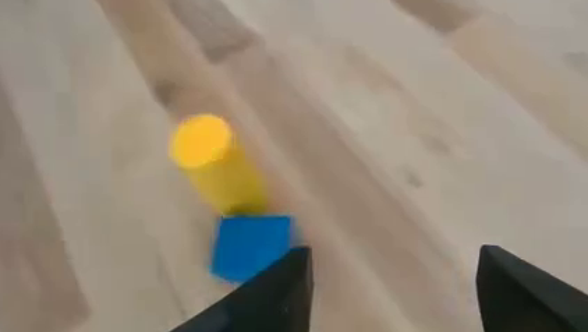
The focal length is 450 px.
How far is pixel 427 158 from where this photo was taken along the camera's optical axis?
0.259m

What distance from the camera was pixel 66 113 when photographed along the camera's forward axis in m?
0.348

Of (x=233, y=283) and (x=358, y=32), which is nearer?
(x=233, y=283)

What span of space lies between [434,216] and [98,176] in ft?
0.701

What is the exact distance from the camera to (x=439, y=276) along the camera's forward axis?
8.67 inches

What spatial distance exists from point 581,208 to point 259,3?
276 millimetres

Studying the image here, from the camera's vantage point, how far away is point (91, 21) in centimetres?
40.3

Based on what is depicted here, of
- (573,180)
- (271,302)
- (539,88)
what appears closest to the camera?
(271,302)

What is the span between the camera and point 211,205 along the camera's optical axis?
27.6 centimetres

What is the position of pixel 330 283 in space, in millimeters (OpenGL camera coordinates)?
(20, -61, -232)

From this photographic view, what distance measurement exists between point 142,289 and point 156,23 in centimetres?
22.3

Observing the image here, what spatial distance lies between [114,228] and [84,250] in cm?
2.1

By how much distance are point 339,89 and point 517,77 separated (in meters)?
0.115

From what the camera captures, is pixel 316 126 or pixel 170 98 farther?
pixel 170 98

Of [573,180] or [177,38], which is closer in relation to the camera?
[573,180]

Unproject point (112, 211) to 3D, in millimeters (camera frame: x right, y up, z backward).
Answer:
(-110, -28, -291)

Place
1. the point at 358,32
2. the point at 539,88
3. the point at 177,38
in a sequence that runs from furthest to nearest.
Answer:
the point at 177,38, the point at 358,32, the point at 539,88

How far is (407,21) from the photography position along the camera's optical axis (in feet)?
1.061

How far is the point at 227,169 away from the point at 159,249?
0.265 feet

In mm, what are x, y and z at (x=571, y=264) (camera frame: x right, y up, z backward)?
(138, -49, -207)

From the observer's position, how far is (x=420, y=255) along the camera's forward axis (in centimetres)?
22.9

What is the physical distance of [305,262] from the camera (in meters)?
0.096

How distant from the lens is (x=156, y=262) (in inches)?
10.36
